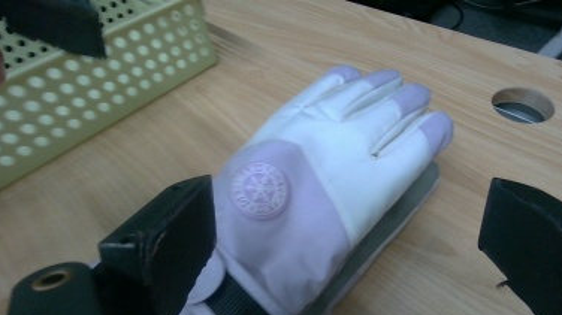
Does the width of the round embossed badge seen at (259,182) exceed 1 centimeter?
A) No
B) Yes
B) Yes
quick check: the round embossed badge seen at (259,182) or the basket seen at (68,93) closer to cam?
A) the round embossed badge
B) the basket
A) the round embossed badge
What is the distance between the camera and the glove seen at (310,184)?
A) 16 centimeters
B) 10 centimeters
A) 16 centimeters
